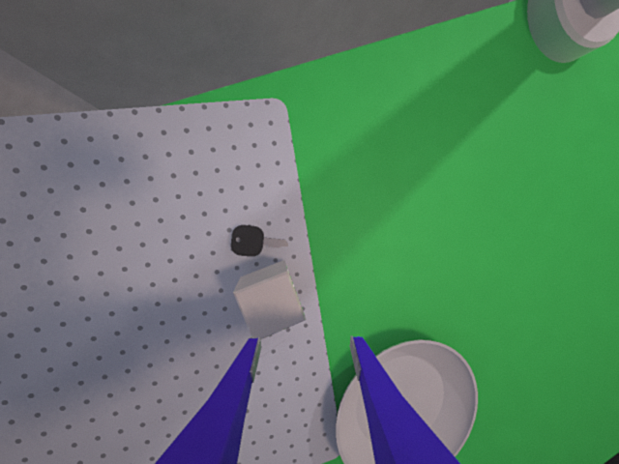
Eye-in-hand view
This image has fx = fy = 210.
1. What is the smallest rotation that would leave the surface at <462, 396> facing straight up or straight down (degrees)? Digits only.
33
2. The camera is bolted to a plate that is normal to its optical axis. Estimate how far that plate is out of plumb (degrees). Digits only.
79
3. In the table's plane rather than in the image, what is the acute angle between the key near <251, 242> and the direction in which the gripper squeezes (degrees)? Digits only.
7
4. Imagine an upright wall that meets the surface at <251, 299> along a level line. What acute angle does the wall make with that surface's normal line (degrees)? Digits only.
0
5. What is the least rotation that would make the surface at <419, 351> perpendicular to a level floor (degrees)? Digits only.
64
